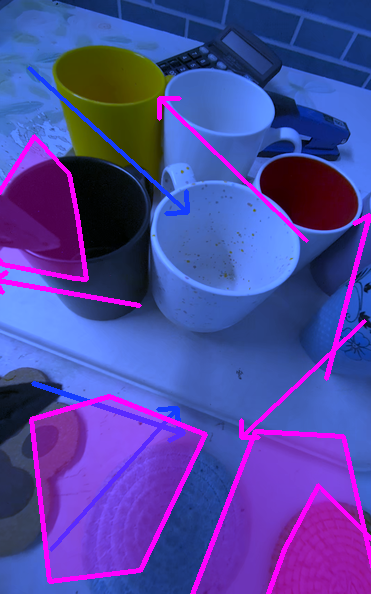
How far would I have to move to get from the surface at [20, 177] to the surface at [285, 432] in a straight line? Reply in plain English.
It's about 10 inches.
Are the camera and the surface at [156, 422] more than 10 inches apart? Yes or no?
No.
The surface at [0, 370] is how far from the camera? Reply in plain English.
Around 7 inches.
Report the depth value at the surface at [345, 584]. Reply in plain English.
It's 6 inches away.
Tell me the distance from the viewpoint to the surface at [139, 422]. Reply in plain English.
Roughly 7 inches from the viewpoint.
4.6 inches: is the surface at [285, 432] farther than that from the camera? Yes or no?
Yes.
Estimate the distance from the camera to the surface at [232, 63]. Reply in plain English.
That's 15 inches.
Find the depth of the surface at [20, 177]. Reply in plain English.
Somewhere near 6 inches.
